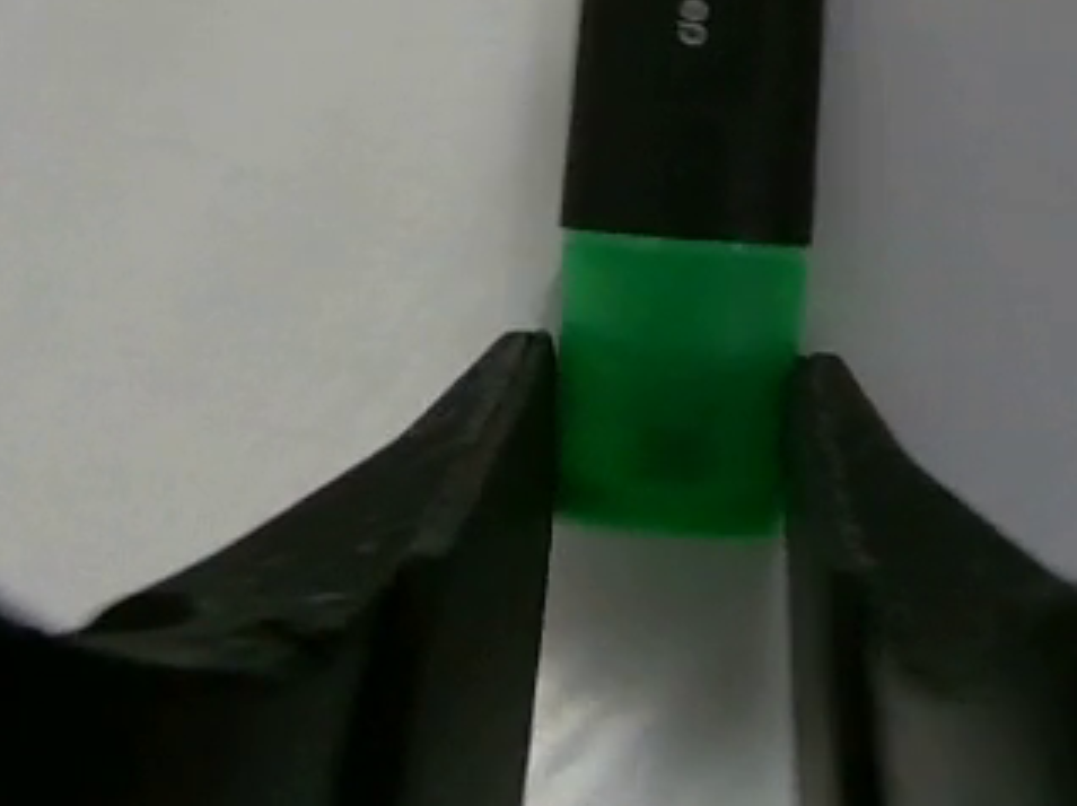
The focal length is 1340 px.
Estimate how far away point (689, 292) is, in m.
0.138
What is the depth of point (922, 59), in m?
0.147
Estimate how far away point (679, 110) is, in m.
0.138
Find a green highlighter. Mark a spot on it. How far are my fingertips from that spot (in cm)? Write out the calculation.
Where the fingertips would meet: pixel (670, 374), depth ≈ 14.9 cm
Green highlighter: pixel (699, 69), depth ≈ 13.7 cm
Ahead = object depth − fingertip depth = 13.7 − 14.9 = -1.2 cm
Right of the fingertips ≈ 0.3 cm
Down from the fingertips ≈ -3.3 cm
Total distance = √(ahead² + right² + down²) = √((-1.2)² + 0.3² + (-3.3)²) = 3.5 cm
